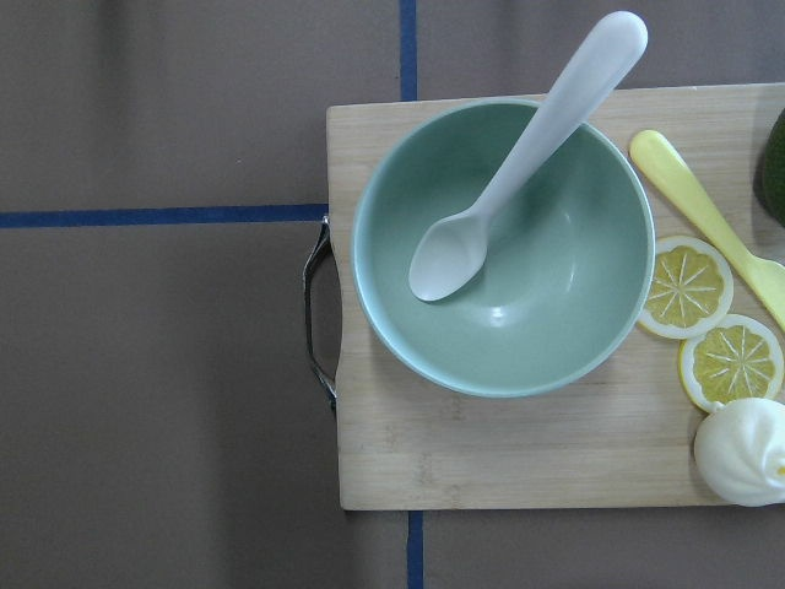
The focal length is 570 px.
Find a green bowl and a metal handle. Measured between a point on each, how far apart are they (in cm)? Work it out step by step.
Green bowl: pixel (555, 300), depth ≈ 29.6 cm
Metal handle: pixel (323, 248), depth ≈ 34.8 cm
Gap across the image ≈ 13.1 cm
Depth gap = 34.8 − 29.6 = 5.2 cm
Straight-line distance = √(gap across the image² + depth gap²) = √(13.1² + 5.2²) = 14.1 cm
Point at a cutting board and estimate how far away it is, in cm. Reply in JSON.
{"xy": [604, 441], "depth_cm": 32.7}
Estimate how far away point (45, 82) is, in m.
0.356
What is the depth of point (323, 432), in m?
0.351
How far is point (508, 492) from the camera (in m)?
0.331
